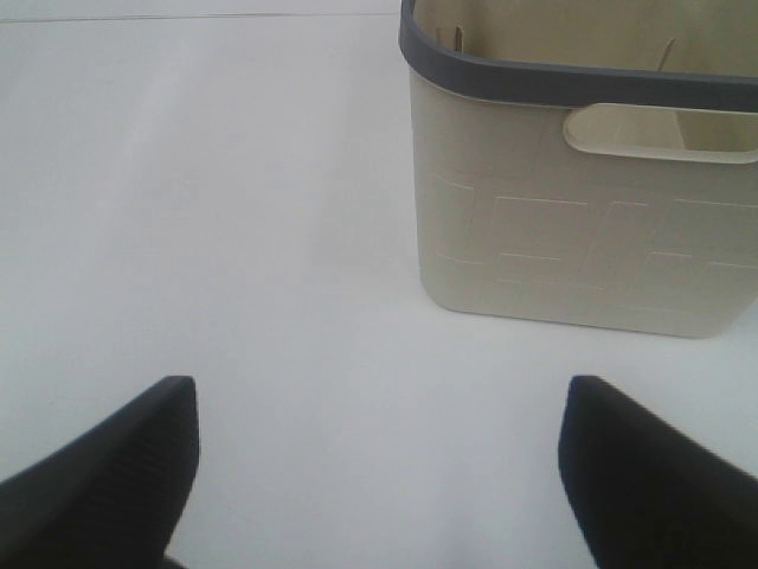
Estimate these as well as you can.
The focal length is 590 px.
the cream bin located at (569,237) along-axis offset from the jaw tips: 0.207 m
end effector lateral offset to the cream bin located at (569,237): right by 0.108 m
